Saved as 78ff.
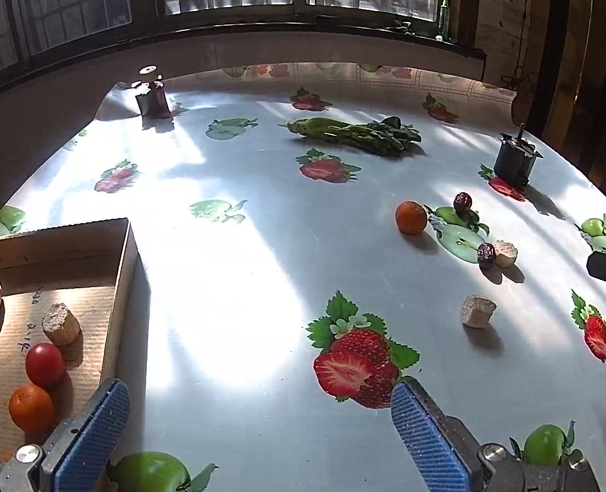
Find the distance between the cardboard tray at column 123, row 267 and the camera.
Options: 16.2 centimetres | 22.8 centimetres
22.8 centimetres
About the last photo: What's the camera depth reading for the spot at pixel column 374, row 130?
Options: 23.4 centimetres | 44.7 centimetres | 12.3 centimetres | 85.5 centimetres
44.7 centimetres
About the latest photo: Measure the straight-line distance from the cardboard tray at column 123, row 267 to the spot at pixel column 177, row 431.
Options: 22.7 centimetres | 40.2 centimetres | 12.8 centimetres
12.8 centimetres
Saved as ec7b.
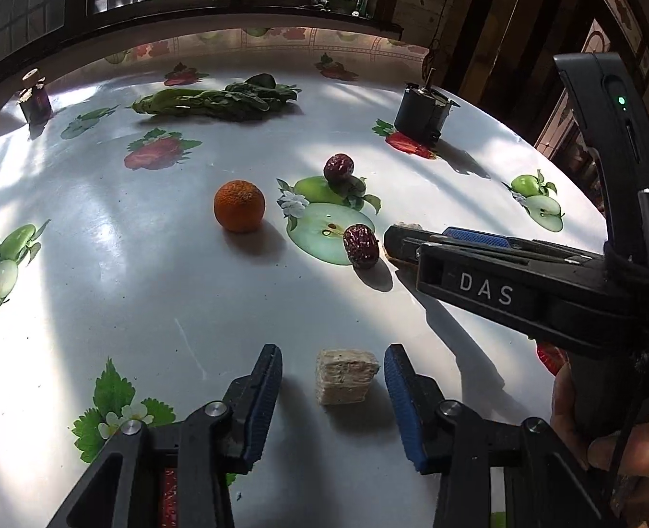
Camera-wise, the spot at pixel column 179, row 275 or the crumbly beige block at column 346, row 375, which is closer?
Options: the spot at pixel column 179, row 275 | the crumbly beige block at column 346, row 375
the crumbly beige block at column 346, row 375
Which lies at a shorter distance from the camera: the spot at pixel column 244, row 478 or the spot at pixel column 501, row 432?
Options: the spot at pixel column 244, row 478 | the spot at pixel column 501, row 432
the spot at pixel column 501, row 432
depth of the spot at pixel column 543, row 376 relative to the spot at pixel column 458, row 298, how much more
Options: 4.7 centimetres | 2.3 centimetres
4.7 centimetres
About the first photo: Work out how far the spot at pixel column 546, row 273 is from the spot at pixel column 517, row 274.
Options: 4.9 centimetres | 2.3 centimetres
4.9 centimetres
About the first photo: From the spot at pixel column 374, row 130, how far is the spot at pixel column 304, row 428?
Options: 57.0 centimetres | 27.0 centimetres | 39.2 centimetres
39.2 centimetres
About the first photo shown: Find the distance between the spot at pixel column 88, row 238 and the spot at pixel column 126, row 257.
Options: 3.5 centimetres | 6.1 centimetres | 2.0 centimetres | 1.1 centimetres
6.1 centimetres
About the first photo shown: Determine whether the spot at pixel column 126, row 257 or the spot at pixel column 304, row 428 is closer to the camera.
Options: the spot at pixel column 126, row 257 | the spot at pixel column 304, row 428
the spot at pixel column 304, row 428
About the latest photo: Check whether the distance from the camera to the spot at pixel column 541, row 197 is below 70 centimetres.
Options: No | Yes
Yes
